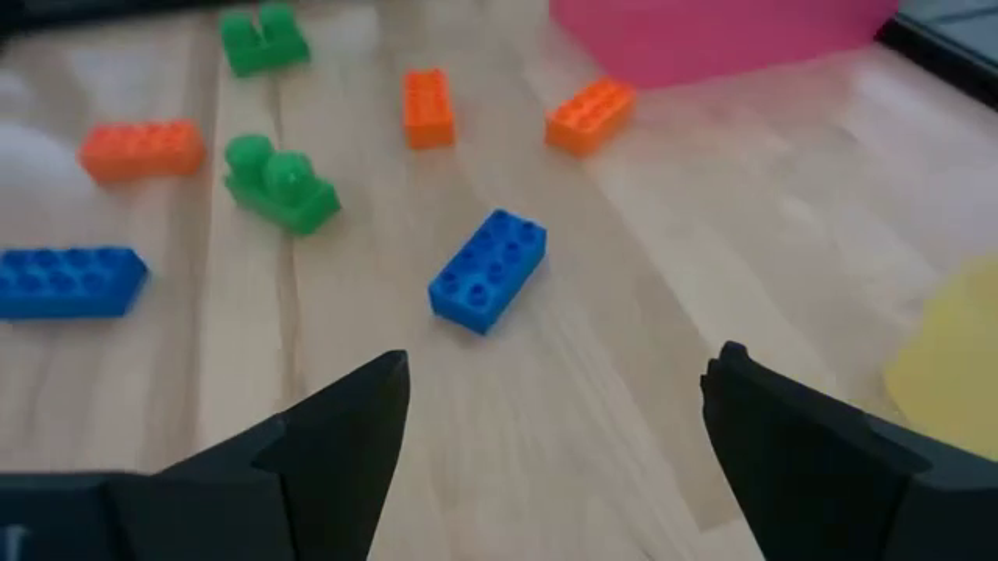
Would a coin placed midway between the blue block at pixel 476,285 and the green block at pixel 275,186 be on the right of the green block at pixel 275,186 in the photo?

yes

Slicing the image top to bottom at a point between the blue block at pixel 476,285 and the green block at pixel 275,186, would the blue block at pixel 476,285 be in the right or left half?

right

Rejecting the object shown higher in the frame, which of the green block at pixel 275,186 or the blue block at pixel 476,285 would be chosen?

the blue block

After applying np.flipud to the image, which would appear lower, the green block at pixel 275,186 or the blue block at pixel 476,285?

the green block

